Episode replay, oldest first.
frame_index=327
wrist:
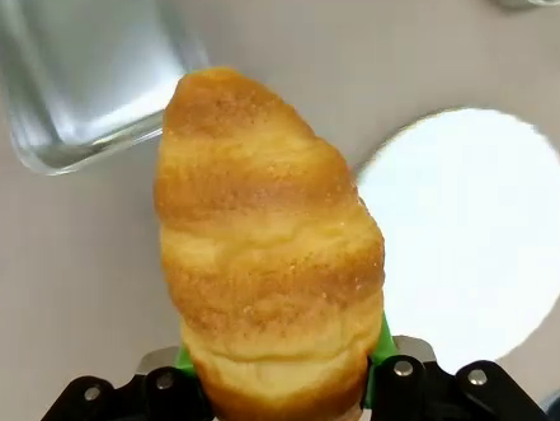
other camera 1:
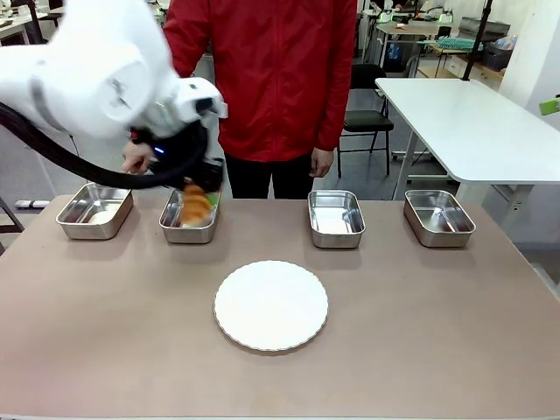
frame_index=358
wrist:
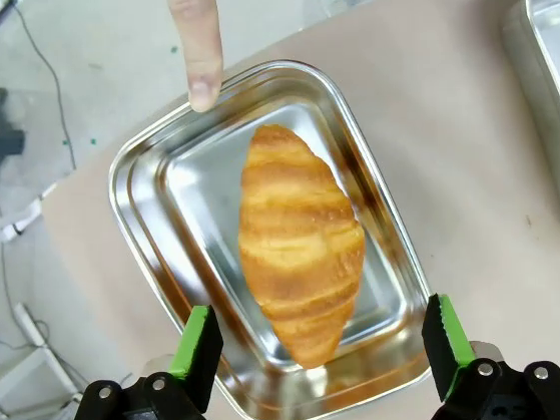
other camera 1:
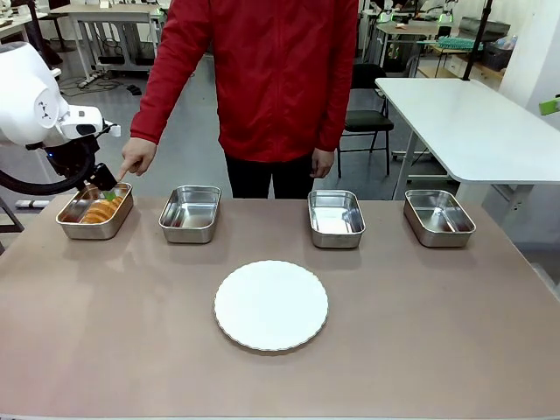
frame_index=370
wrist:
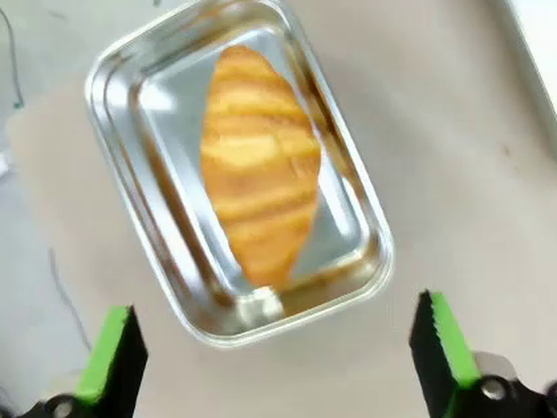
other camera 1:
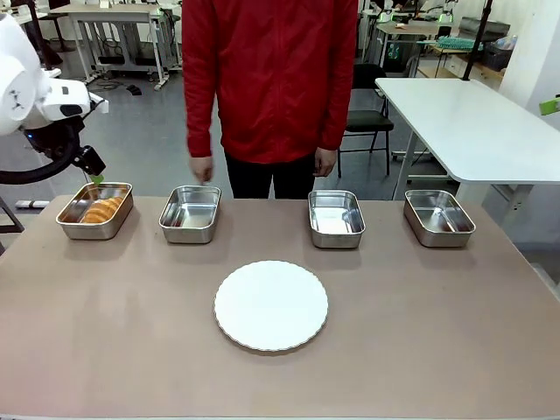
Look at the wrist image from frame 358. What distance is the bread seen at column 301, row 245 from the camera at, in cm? Roughly 17.8 centimeters.
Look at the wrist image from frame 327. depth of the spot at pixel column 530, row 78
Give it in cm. Roughly 34.2 centimeters.
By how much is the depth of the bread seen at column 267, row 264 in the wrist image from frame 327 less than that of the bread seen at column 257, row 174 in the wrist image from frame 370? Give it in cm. 15.9 centimeters.
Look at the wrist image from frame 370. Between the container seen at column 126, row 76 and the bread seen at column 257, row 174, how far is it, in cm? Roughly 10.3 centimeters.
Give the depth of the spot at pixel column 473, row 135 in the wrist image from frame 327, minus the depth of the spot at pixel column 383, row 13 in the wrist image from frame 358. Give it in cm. 14.0 centimeters.
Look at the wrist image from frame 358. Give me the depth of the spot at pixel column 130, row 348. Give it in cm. Roughly 25.9 centimeters.
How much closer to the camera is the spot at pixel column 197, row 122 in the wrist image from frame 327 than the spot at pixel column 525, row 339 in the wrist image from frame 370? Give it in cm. 19.6 centimeters.
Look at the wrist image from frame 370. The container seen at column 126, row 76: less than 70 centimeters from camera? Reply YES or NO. YES.
